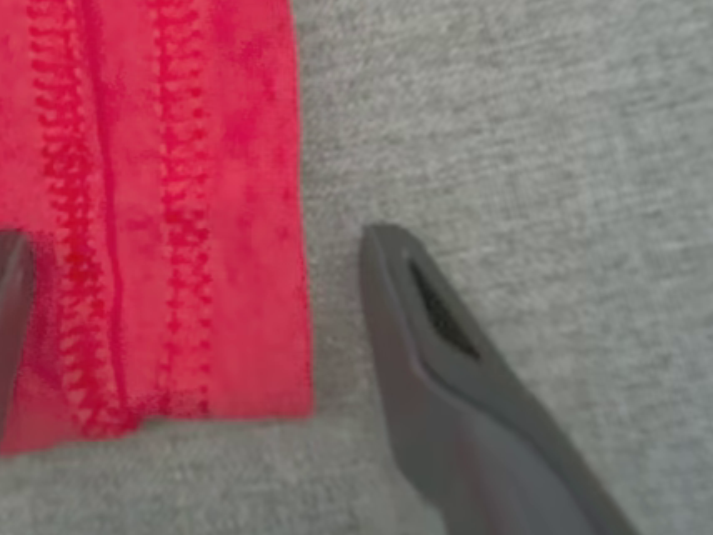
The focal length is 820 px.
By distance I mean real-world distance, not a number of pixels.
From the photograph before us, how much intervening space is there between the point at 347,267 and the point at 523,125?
0.087 ft

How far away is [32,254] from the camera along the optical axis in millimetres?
96

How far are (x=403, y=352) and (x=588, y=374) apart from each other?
0.023m

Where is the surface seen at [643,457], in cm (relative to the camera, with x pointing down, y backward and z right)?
(2.0, -9.8, 2.9)

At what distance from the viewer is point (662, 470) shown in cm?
9.8

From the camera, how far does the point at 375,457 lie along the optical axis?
0.322ft

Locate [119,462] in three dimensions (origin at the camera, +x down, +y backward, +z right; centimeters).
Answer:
(2.4, -9.8, -2.8)

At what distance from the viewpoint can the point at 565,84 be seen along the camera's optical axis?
10.4 cm

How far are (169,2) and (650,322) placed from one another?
0.221ft

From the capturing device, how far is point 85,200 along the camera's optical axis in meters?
0.097

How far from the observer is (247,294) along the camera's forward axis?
99mm

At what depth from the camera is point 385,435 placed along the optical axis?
0.099 metres

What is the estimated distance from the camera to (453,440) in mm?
82

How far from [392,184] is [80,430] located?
0.048 m

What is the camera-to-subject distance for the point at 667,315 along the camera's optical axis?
3.94 inches

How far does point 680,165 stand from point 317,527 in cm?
5.8

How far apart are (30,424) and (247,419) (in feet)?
0.088

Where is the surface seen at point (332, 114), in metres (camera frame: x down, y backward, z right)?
(-0.019, -0.103, -0.003)
